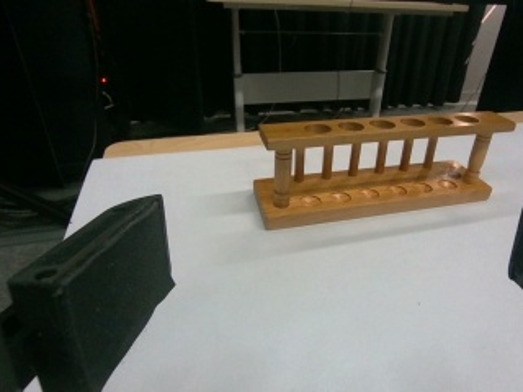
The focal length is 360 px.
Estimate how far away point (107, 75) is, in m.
1.787
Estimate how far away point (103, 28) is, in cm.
174.5
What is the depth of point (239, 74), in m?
1.651
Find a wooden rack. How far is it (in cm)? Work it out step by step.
Pixel: (304, 200)
Edges: (381, 119), (388, 213)
Size in the image = sqrt((388 - 381)^2 + (213 - 119)^2) = 94 px
True size: about 9.0 cm
Distance = focal length * true size / size in the image = 360 * 9.0 / 94 = 34.5 cm
